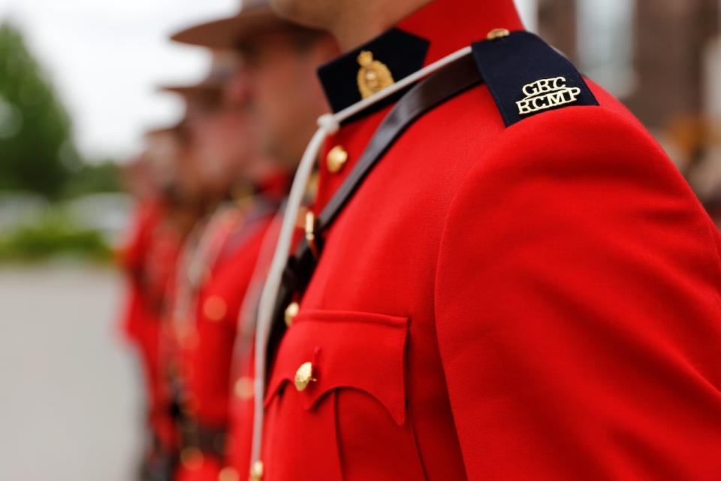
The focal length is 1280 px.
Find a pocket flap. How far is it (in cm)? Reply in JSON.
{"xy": [345, 357], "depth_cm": 96.3}
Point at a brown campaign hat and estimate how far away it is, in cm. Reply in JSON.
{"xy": [210, 80], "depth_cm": 266.6}
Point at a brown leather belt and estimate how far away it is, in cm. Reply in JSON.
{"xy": [361, 170], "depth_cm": 104.5}
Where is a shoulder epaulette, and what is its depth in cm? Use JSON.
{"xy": [529, 76], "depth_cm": 94.4}
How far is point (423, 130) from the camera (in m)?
1.00
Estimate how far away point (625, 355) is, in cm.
84.1
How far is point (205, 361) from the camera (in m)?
2.08
